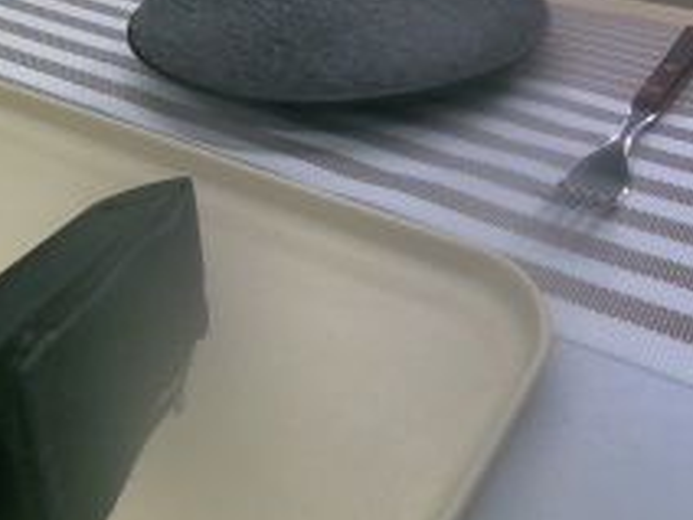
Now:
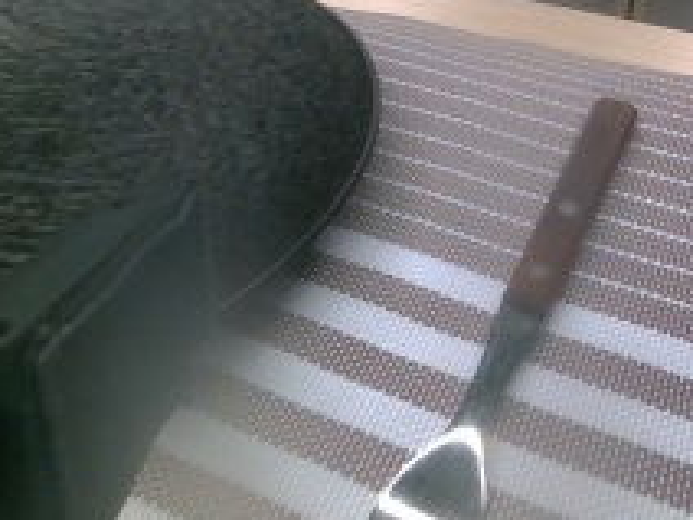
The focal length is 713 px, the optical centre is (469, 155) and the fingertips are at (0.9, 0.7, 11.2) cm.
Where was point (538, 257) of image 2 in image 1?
[654, 82]
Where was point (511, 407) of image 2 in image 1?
[641, 146]
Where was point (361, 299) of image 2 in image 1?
[542, 103]
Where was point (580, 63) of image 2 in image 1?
[671, 22]
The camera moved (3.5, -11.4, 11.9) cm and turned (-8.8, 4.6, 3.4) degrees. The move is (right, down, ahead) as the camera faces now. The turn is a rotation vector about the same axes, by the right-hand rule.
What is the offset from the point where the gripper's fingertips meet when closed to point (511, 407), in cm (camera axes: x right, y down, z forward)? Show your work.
Match in image 1: (641, 146)
Lens distortion: small
Corrected for the turn = (641, 146) rotated by (8.8, -4.6, -3.4) degrees = (579, 28)
Disparity in y = 28 − 407 = -379 px
Pixels from centre = 28 − 155 = -127 px
Depth = (focal length × move down − pixels from centre × move ahead) ÷ disparity = (713 × (-11.4) − (-127) × 11.9) ÷ (-379) = (-8128.2 − (-1511.3)) ÷ (-379) = -6616.9 ÷ (-379) = 17.5 cm
Right of the camera = (x − centre x) × depth ÷ focal length = (511 − 469) × 17.5 ÷ 713 = 1.0 cm
Down from the camera = (y − centre y) × depth ÷ focal length = (407 − 155) × 17.5 ÷ 713 = 6.2 cm
From the fingertips = (right, down, depth) − fingertips = (1.0, 6.2, 17.5) − (0.9, 0.7, 11.2) = (0.1, 5.5, 6.3) cm
Between the fingers? no
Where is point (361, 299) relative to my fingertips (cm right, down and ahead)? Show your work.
Match in image 1: (542, 103)
Lens distortion: small
Corrected for the turn = (542, 103) rotated by (8.8, -4.6, -3.4) degrees = (479, -11)
Disparity in y = -11 − 299 = -310 px
Pixels from centre = -11 − 155 = -166 px
Depth = (focal length × move down − pixels from centre × move ahead) ÷ disparity = (713 × (-11.4) − (-166) × 11.9) ÷ (-310) = (-8128.2 − (-1975.4)) ÷ (-310) = -6152.8 ÷ (-310) = 19.8 cm
Right of the camera = (x − centre x) × depth ÷ focal length = (361 − 469) × 19.8 ÷ 713 = -3.0 cm
Down from the camera = (y − centre y) × depth ÷ focal length = (299 − 155) × 19.8 ÷ 713 = 4.0 cm
From the fingertips = (right, down, depth) − fingertips = (-3.0, 4.0, 19.8) − (0.9, 0.7, 11.2) = (-3.9, 3.3, 8.6) cm
Between the fingers? no
